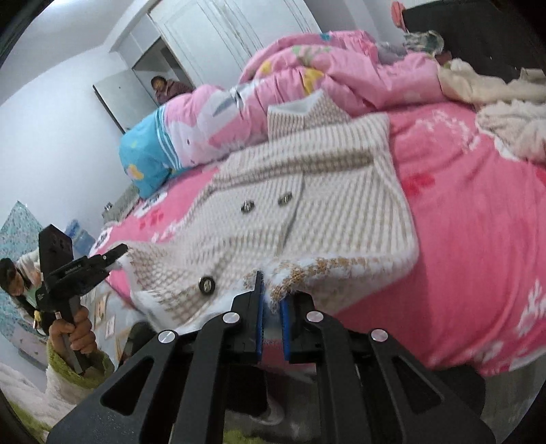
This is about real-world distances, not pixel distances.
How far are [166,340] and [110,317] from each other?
1.749 ft

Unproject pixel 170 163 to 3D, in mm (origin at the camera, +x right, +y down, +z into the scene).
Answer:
(-442, -275, 828)

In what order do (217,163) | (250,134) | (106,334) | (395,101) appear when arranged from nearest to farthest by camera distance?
(106,334)
(395,101)
(250,134)
(217,163)

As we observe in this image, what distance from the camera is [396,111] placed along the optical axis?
0.44 meters

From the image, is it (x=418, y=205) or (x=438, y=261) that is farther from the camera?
(x=418, y=205)

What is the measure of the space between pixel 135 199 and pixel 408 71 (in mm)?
1369

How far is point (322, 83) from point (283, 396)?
991mm

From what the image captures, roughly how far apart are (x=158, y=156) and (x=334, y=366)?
0.97 meters

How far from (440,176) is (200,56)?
2804 mm

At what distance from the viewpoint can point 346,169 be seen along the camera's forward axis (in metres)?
0.34

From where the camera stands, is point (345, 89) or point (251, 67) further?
point (251, 67)

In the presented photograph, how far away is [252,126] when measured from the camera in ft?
2.01

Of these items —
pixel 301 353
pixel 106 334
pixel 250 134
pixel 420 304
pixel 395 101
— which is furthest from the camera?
pixel 250 134

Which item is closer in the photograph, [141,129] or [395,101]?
[395,101]

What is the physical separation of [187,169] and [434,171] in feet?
3.13

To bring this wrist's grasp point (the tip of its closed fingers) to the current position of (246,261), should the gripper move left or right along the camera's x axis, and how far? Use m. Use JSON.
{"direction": "left", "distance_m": 0.035}

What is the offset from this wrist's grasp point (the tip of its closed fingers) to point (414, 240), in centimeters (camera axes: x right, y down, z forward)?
(15.2, -2.1, 5.6)

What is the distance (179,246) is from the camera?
1.326 feet

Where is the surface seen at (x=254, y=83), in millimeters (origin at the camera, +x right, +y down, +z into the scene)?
(-54, -476, 585)

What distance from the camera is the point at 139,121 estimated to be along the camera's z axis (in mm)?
2246

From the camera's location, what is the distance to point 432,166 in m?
0.26

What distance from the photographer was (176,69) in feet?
8.62

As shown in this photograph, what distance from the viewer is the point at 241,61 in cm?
186.3

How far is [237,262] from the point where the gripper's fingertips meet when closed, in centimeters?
17.4

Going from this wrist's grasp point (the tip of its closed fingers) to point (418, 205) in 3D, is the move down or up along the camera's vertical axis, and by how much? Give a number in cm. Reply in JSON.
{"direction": "up", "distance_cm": 6.4}

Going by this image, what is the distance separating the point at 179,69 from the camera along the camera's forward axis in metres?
2.63

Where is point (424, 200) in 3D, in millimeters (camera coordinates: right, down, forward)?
(207, -33, 225)
